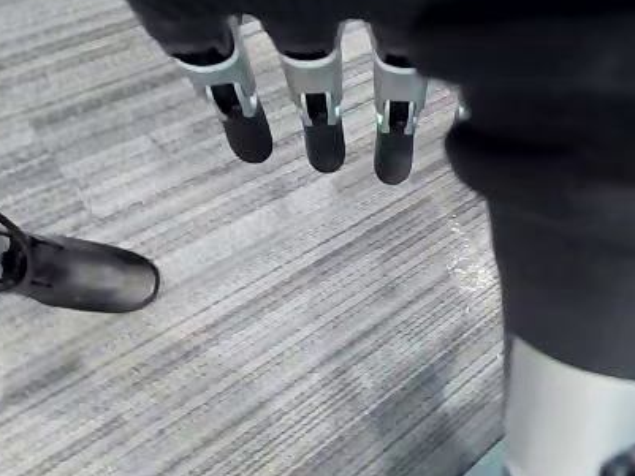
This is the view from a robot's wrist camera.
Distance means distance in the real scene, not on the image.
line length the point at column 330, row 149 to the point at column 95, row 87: 17.8 inches.
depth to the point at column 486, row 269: 24.3 inches.
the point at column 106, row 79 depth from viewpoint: 22.5 inches.
